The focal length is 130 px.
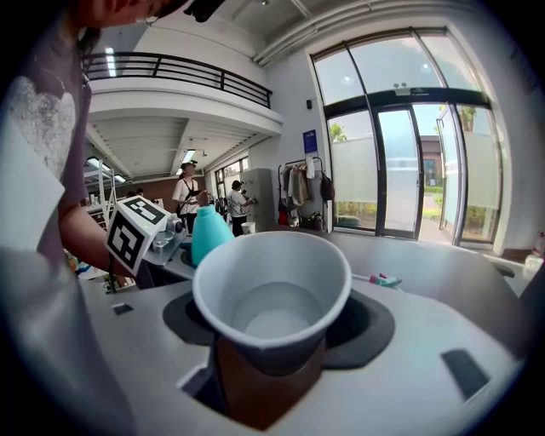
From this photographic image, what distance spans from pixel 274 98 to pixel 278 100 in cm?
19.7

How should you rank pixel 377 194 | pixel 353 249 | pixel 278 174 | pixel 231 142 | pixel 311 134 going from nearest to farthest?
1. pixel 353 249
2. pixel 377 194
3. pixel 311 134
4. pixel 278 174
5. pixel 231 142

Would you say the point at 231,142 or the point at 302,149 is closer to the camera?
the point at 302,149

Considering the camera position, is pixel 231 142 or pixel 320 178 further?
pixel 231 142

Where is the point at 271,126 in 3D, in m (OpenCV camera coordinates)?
(-0.076, -1.909, 2.534)

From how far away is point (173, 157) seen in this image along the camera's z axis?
372.4 cm

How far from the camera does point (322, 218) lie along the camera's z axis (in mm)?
2303

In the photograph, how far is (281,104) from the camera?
2.54m

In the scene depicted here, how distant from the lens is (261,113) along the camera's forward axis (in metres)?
2.26

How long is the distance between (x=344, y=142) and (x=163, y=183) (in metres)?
7.29

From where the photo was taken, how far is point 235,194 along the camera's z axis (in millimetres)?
2835

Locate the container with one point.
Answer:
(208, 233)

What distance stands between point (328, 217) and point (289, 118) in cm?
232.3

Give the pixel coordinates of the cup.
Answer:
[272,290]

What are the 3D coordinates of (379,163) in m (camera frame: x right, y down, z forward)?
(1.790, -0.831, 1.757)

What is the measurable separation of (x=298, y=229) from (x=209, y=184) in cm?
651.4

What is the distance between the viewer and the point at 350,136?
2.03 meters

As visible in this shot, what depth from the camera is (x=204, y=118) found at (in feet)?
5.75

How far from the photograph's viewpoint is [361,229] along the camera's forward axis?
7.389 feet
